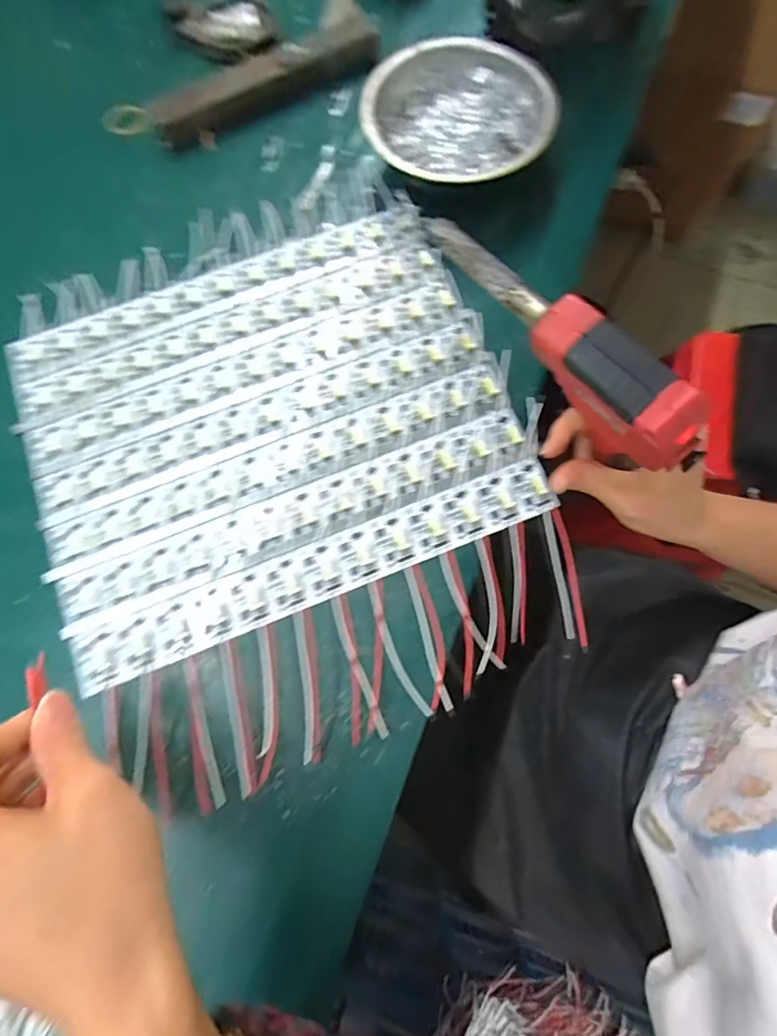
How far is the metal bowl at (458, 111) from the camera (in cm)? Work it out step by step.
Endpoints: (358, 111), (560, 111)
Actual size ≈ 14.5 cm
Size in pixels = 560 − 358 = 202 px
Focal length ≈ 470 px
Depth = focal length × actual size / size in pixels = 470 × 14.5 / 202 = 33.7 cm
